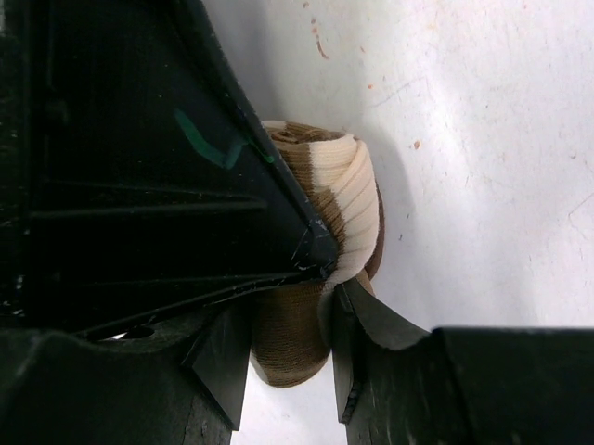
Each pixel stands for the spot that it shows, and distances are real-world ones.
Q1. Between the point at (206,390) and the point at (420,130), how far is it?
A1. Around 4.3 inches, point to point.

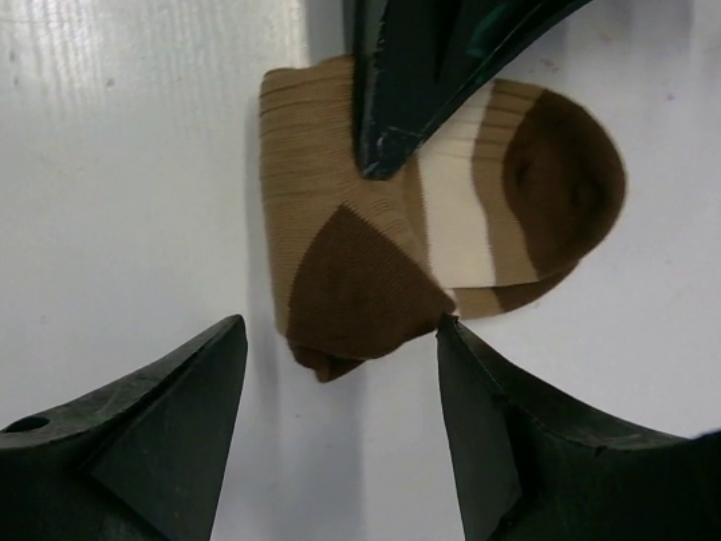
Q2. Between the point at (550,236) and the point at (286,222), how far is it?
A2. Around 4.4 inches, point to point.

